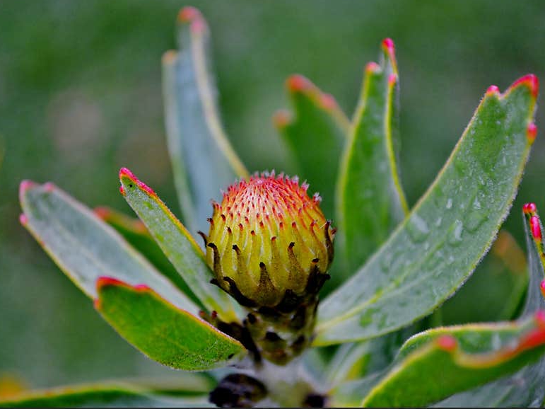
Question: Please report the distance between the lens and the point at 201,202. Use cm. Digits only.
Answer: 32.7

Question: At what distance from the camera does the leaf with water droplet located at 446,238 appear, in cm? Digits only.
Answer: 26.3

Question: When you look at this photo, can you tell me which of the two, the point at 290,246 or the point at 371,110, is positioned farther away from the camera that took it?
Answer: point at 371,110

Question: Range to the spiky floret located at 268,240, in cm? Digits only.
Answer: 26.0

Question: Camera-to-point at 80,269 range, in cm? Digits only.
Answer: 28.5

Question: Distance from the leaf with water droplet located at 446,238 to the spiky floret located at 268,240, in cm? Digits only.
Answer: 4.3

